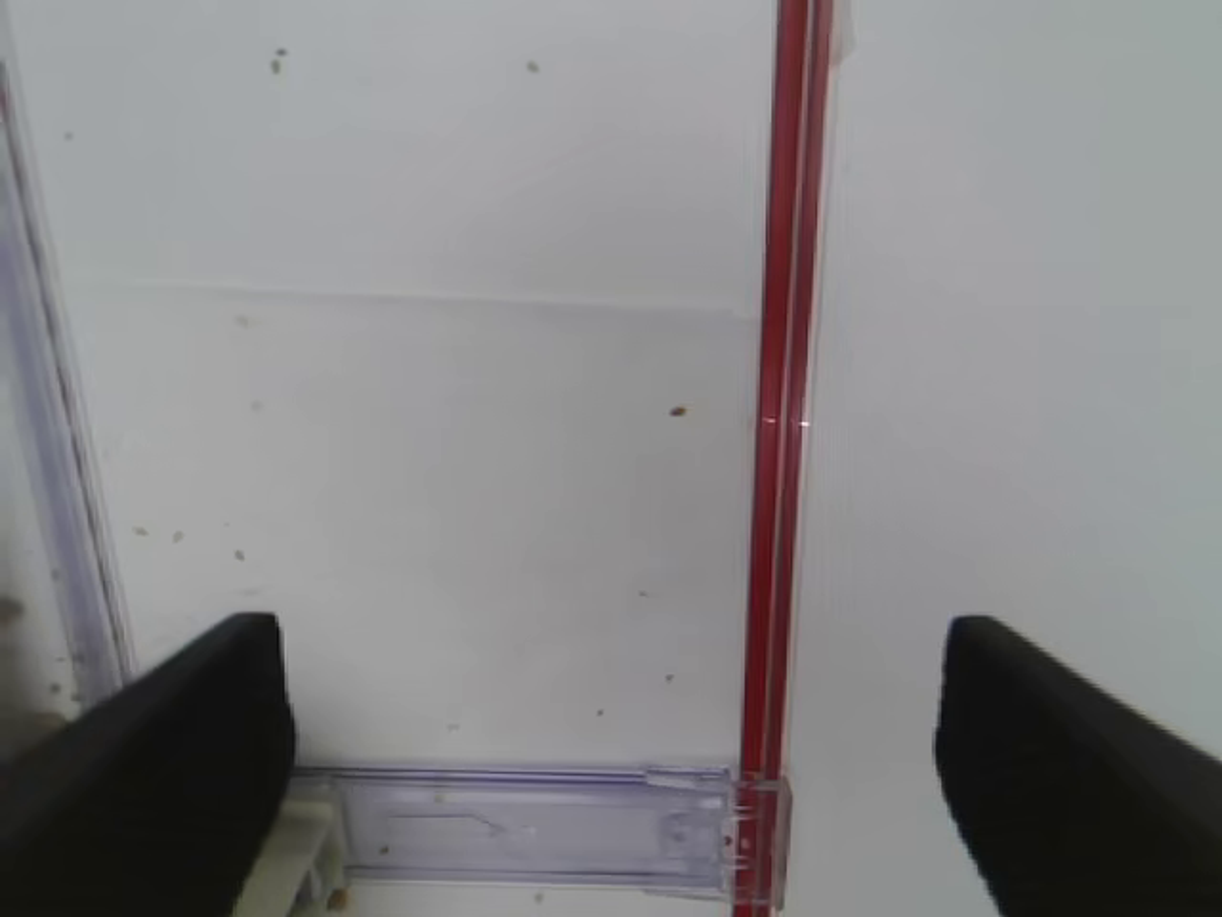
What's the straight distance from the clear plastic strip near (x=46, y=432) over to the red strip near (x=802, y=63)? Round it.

The clear plastic strip near (x=46, y=432) and the red strip near (x=802, y=63) are 18 cm apart.

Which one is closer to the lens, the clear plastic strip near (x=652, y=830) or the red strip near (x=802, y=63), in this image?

Between the clear plastic strip near (x=652, y=830) and the red strip near (x=802, y=63), the one that comes first in depth is the red strip.

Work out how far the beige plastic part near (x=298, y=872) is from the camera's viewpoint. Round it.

The z-distance from the camera to the beige plastic part near (x=298, y=872) is 22 cm.

